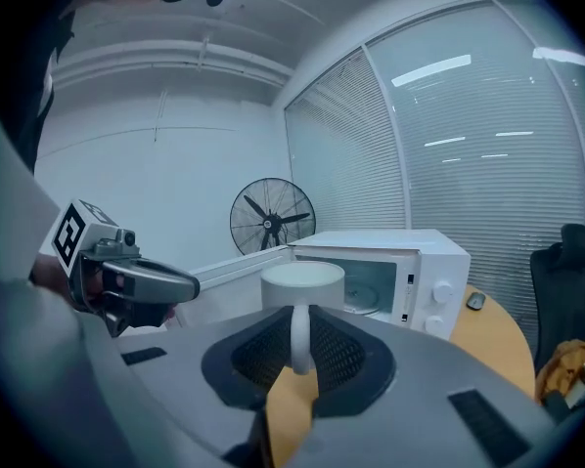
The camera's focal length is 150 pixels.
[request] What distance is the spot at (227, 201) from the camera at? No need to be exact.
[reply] 143 cm
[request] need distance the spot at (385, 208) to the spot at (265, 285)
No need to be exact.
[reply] 94 cm
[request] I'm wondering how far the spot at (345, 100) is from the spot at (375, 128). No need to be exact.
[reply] 38 cm
